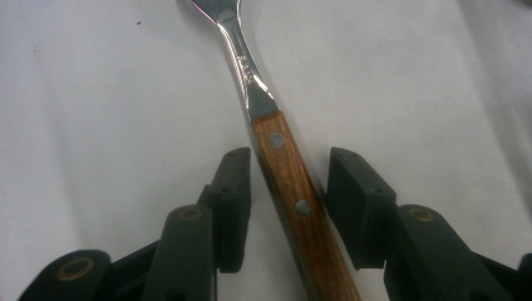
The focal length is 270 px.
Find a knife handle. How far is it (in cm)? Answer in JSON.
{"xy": [324, 271], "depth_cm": 9.7}
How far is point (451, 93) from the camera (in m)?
0.112
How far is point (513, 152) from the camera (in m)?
0.110
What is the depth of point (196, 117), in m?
0.113
